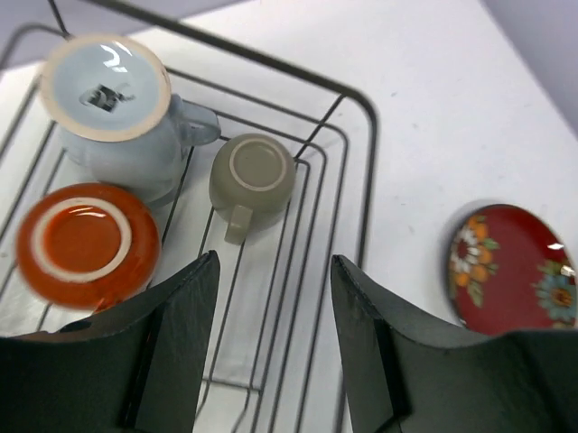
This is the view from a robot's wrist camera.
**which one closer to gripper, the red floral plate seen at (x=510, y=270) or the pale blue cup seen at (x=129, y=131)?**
The pale blue cup.

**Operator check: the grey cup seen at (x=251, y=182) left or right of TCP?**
Left.

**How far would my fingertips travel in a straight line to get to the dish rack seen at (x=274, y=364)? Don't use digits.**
Eighteen centimetres.

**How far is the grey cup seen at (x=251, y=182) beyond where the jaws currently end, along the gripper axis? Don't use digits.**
Nine centimetres.

